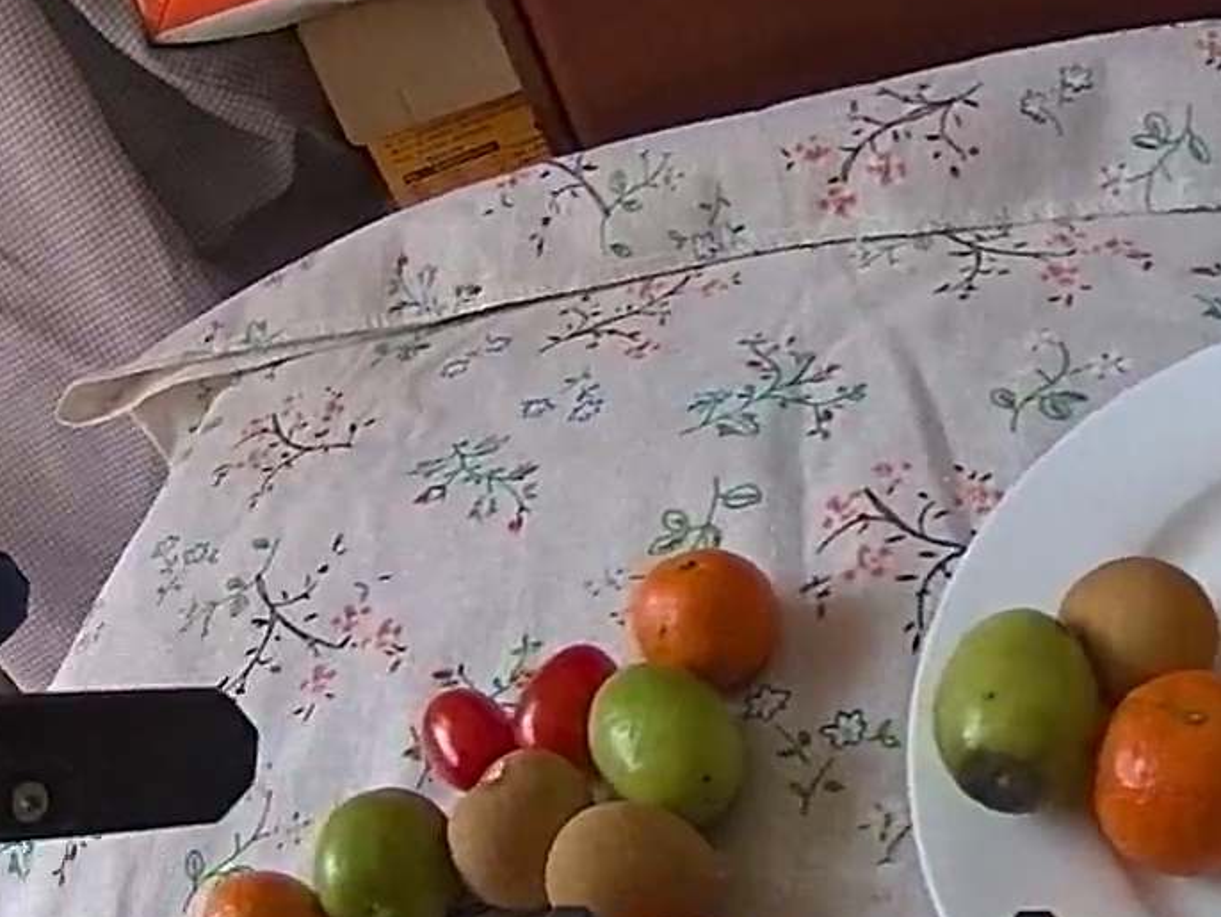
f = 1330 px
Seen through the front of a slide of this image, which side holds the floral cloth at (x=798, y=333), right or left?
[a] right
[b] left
a
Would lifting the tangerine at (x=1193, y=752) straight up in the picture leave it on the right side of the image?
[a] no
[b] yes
b
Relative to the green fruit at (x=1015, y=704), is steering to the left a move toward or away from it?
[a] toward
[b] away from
b
